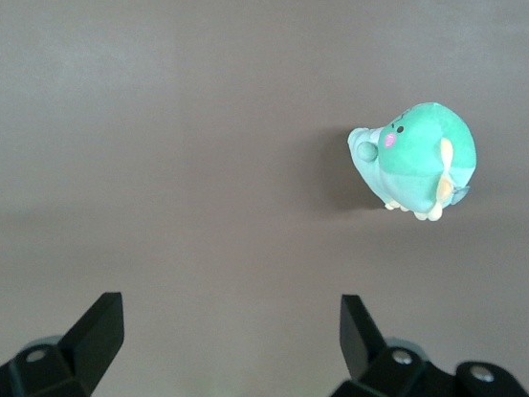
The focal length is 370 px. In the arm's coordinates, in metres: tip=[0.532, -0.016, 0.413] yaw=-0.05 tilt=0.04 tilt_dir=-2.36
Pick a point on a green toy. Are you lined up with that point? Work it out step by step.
Green toy: at (415, 162)
Where the gripper would land: (256, 169)
Gap right in the picture ≈ 0.177 m
Gap up in the picture ≈ 0.032 m
Picture right, in the arm's axes = (cos(yaw), sin(yaw)) = (cos(-0.05), sin(-0.05)) = (0.999, -0.050)
Picture up, in the arm's axes = (-sin(yaw), cos(yaw)) = (0.050, 0.999)
Move = gap right * picture right + gap up * picture up = 0.177 * (0.999, -0.050) + 0.032 * (0.050, 0.999) = (0.178, 0.023) m
Target = tip + move = (0.532, -0.016) + (0.178, 0.023) = (0.710, 0.007) m
Distance to move = sqrt(0.178^2 + 0.023^2) = 0.179 m
Lined up (within 0.02 m)? 0.179 >= 0.02, so no
